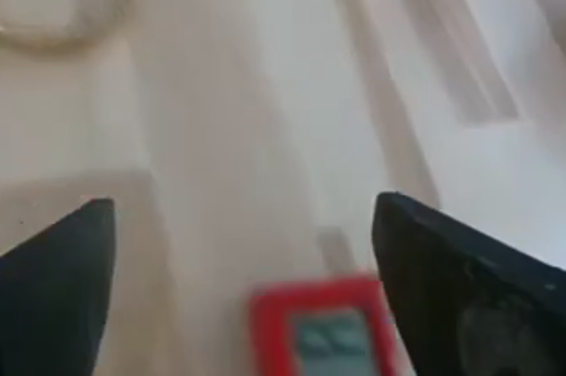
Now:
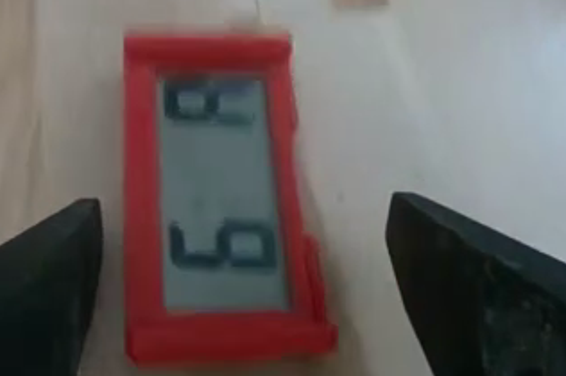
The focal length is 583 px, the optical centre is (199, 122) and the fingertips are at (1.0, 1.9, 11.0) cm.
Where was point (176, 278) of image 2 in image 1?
out of view
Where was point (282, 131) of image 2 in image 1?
[387, 360]
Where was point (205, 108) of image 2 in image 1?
[326, 344]
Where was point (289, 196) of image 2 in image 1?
out of view
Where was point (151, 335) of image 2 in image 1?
out of view
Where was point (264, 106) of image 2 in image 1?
[368, 338]
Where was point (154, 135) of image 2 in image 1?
[293, 375]
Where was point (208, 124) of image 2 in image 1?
[330, 358]
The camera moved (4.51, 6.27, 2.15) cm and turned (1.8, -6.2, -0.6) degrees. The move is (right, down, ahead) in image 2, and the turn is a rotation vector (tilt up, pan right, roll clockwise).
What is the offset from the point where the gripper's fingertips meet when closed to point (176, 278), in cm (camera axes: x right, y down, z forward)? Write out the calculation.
In image 1: out of view, so can't triangulate
Depth by eye ~ 10.1 cm
Right of the camera = (x - centre x) * depth / focal length = (176 - 199) * 10.1 / 583 = -0.4 cm
Down from the camera = (y - centre y) * depth / focal length = (278 - 122) * 10.1 / 583 = 2.7 cm
Offset = (right, down, depth) - fingertips = (-0.4, 2.7, 10.1) - (1.0, 1.9, 11.0) = (-1.4, 0.8, -0.9) cm
Between the fingers? yes
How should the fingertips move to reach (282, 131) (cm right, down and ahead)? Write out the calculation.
In image 1: (387, 360)
Lens distortion: small
Without the rotation = (387, 360) rotated by (-1.8, 6.2, 0.6) degrees = (460, 395)
Disparity in y = 395 - 131 = 264 px
Pixels from centre = 395 - 122 = 273 px
Depth = (focal length * move down - pixels from centre * move ahead) / disparity = (583 * 6.27 - 273 * 2.15) / 264 = (3655.41 - 586.95) / 264 = 3068.46 / 264 = 11.6 cm
Right of the camera = (x - centre x) * depth / focal length = (282 - 199) * 11.6 / 583 = 1.7 cm
Down from the camera = (y - centre y) * depth / focal length = (131 - 122) * 11.6 / 583 = 0.2 cm
Offset = (right, down, depth) - fingertips = (1.7, 0.2, 11.6) - (1.0, 1.9, 11.0) = (0.7, -1.7, 0.6) cm
Between the fingers? maybe
